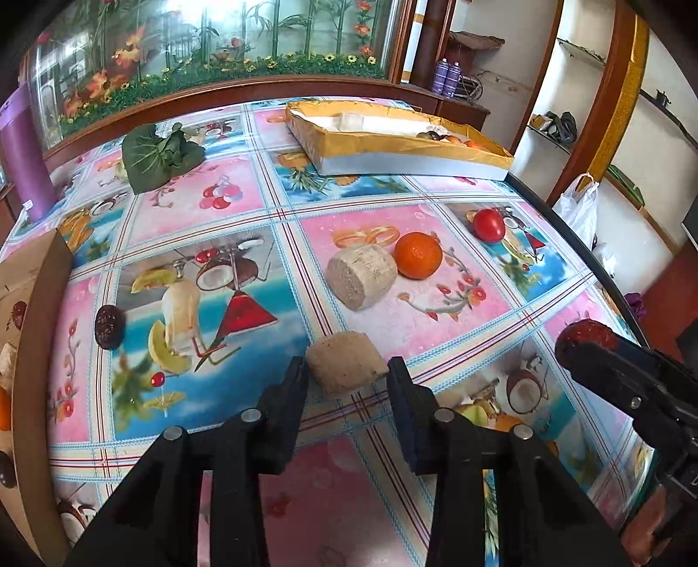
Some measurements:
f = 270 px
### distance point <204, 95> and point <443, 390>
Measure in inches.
Around 48.0 inches

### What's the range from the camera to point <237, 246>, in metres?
Around 0.174 metres

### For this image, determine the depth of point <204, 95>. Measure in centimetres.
Around 74.2 centimetres

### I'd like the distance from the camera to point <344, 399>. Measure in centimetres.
Around 12.3 centimetres

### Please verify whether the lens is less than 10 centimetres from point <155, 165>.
No

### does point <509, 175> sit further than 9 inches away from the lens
Yes

